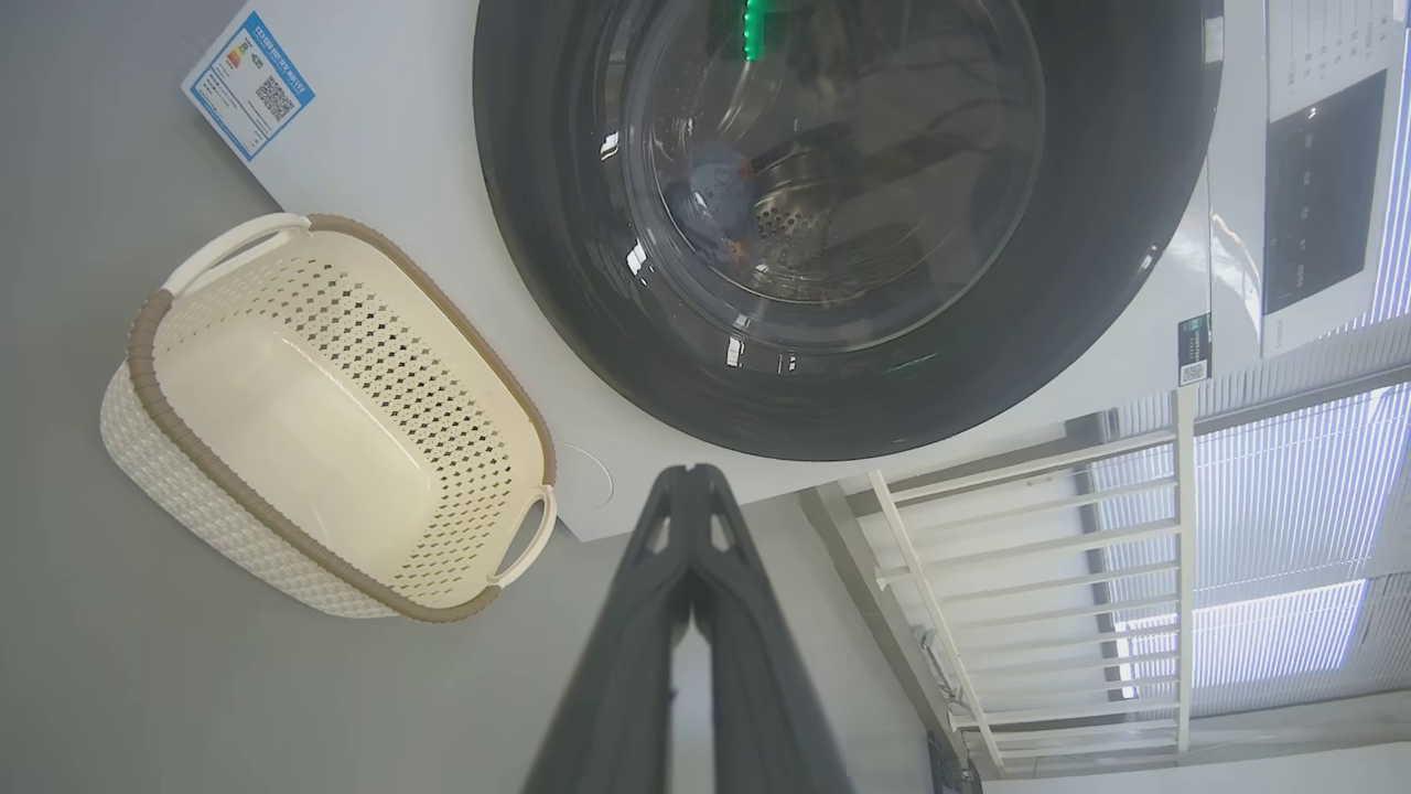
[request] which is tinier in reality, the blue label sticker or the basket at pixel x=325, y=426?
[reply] The blue label sticker
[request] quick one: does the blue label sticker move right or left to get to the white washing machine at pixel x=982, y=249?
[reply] Right
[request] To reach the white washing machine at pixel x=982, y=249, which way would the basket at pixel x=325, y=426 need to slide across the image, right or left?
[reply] Right
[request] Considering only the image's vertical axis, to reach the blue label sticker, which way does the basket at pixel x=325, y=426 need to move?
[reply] Up
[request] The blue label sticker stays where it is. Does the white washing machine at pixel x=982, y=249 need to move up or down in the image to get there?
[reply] Up
